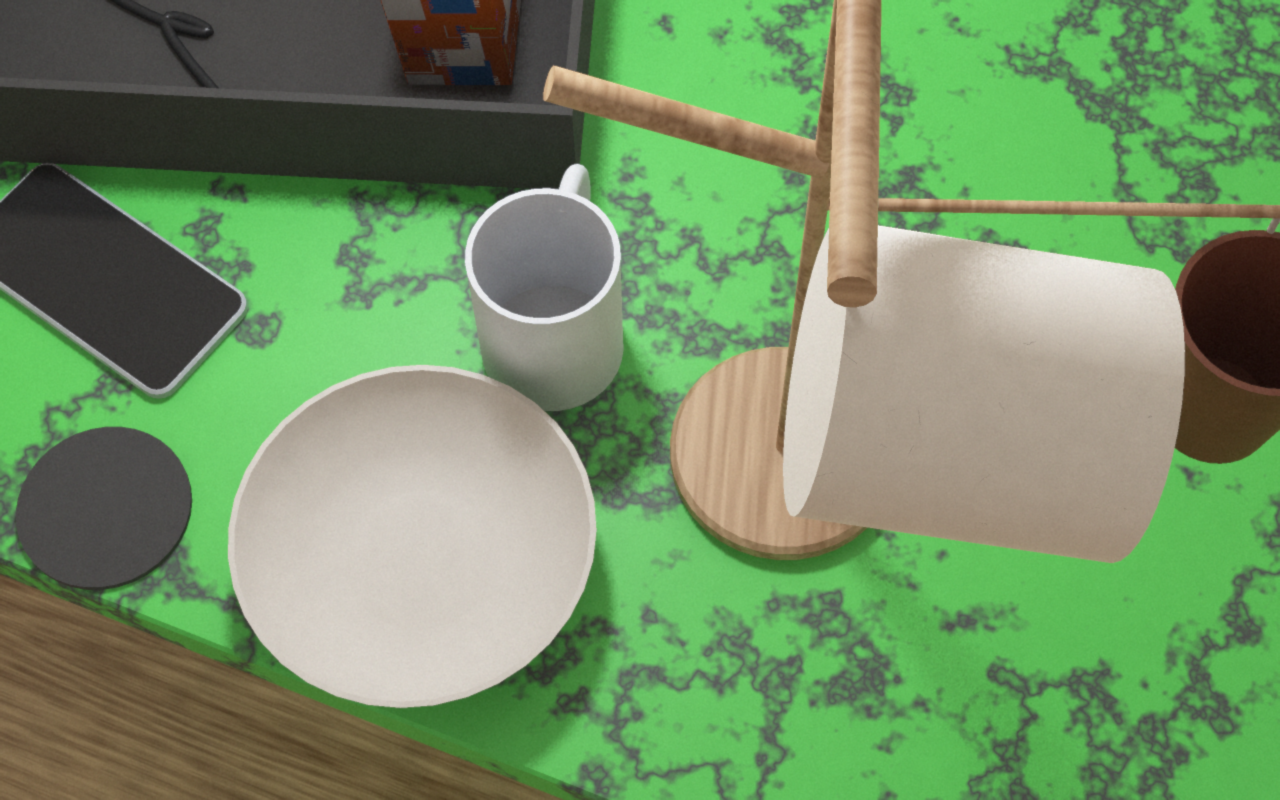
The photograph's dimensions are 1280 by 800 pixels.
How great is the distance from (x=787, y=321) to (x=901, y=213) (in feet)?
0.31

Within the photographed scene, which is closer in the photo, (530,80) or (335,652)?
(335,652)

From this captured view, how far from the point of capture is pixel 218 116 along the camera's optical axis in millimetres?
1063

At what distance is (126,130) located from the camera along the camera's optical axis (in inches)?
42.59

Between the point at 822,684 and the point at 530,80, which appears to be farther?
the point at 530,80

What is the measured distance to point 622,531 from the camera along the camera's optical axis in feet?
3.35

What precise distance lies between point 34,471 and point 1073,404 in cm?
64.4

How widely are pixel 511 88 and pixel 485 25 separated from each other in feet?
0.20

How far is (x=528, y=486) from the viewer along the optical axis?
1014mm

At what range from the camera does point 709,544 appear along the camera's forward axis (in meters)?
1.02

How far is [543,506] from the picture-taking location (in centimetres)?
100.8

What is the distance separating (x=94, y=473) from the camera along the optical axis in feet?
3.38

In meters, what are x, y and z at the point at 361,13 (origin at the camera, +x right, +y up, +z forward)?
(-0.162, 0.225, 1.158)

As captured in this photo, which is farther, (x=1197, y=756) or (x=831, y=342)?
(x=1197, y=756)

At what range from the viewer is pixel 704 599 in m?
1.00

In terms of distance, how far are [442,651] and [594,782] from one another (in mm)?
99

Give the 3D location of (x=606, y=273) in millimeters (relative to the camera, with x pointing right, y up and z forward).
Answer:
(-17, 65, 1031)

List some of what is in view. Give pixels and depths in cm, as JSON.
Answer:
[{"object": "phone", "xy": [111, 282], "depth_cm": 107.5}]
